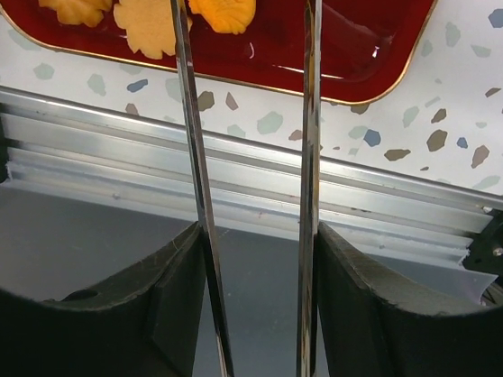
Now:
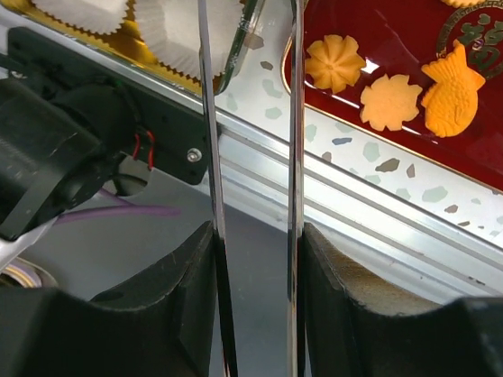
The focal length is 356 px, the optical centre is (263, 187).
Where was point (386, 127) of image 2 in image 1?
[163, 53]
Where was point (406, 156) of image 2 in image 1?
[217, 85]
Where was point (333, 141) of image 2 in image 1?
[128, 88]
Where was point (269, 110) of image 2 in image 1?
[37, 69]
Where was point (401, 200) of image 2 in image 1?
[238, 140]
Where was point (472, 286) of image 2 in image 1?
[356, 216]
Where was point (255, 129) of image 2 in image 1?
[35, 97]
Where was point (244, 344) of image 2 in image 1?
hidden
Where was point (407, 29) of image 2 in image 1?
out of view
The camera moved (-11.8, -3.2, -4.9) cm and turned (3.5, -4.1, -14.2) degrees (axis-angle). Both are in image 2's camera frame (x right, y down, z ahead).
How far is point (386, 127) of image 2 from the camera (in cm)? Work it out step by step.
Same point in image 1: (163, 53)
Lens distortion: small
Without the rotation = (163, 53) rotated by (-3.5, 4.1, 14.2) degrees = (223, 62)
Parallax in x = 223 - 386 = -163 px
Pixels from centre = 223 - 263 = -40 px
Depth = (focal length · move right - pixels from centre · move ahead) / parallax = (356 · (-11.8) - (-40) · (-4.9)) / (-163) = (-4200.8 - 196) / (-163) = -4396.8 / (-163) = 27.0 cm
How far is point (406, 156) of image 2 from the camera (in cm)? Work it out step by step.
Same point in image 1: (217, 85)
Lens distortion: small
Without the rotation = (217, 85) rotated by (-3.5, 4.1, 14.2) degrees = (266, 103)
Parallax in x = 266 - 406 = -140 px
Pixels from centre = 266 - 263 = 3 px
Depth = (focal length · move right - pixels from centre · move ahead) / parallax = (356 · (-11.8) - 3 · (-4.9)) / (-140) = (-4200.8 - (-14.7)) / (-140) = -4186.1 / (-140) = 29.9 cm
